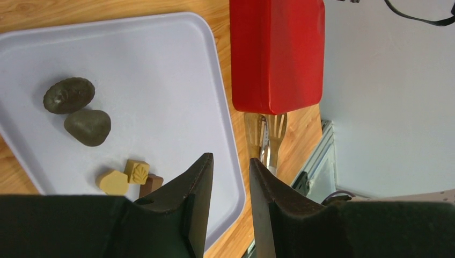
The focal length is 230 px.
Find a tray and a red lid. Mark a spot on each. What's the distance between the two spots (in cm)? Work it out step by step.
Tray: pixel (146, 57), depth ≈ 23.9 cm
Red lid: pixel (277, 26), depth ≈ 29.8 cm
Offset across the image ≈ 15.9 cm
Depth offset = 29.8 - 23.9 = 5.9 cm
Total distance = √(offset across the image² + depth offset²) = √(15.9² + 5.9²) = 17.0 cm
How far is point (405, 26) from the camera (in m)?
0.479
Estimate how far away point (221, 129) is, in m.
0.338
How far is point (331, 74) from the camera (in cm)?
63.4
